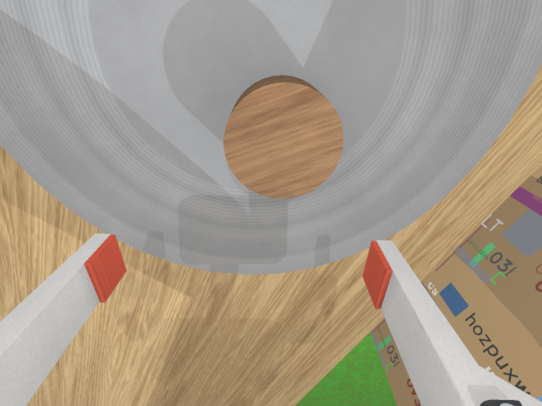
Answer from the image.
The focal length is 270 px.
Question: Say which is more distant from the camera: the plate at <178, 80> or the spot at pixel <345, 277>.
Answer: the spot at pixel <345, 277>

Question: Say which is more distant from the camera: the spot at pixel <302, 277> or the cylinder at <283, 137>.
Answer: the spot at pixel <302, 277>

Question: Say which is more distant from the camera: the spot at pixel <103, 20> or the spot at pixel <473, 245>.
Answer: the spot at pixel <473, 245>

